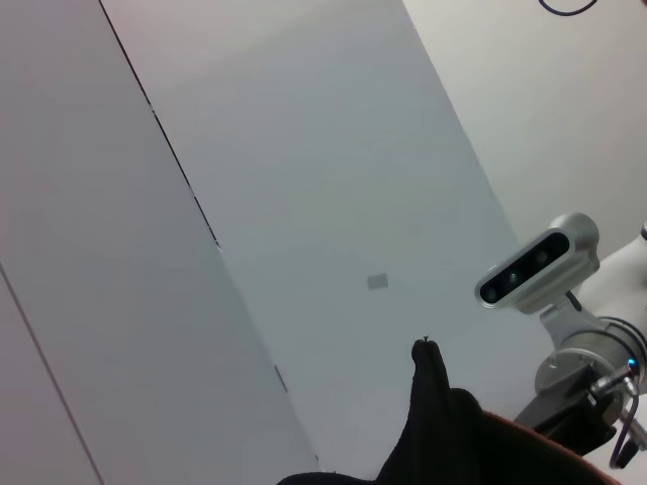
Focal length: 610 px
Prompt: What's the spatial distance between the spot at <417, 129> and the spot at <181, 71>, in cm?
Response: Just about 37.7 cm.

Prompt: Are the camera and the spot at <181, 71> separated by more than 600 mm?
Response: Yes

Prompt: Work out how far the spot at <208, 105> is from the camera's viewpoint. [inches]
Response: Approximately 37.8 in.

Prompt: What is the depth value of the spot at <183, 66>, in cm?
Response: Its depth is about 96.3 cm.

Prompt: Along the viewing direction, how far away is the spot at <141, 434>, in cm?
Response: About 63.3 cm.

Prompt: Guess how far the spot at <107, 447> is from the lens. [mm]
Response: Somewhere near 585 mm.

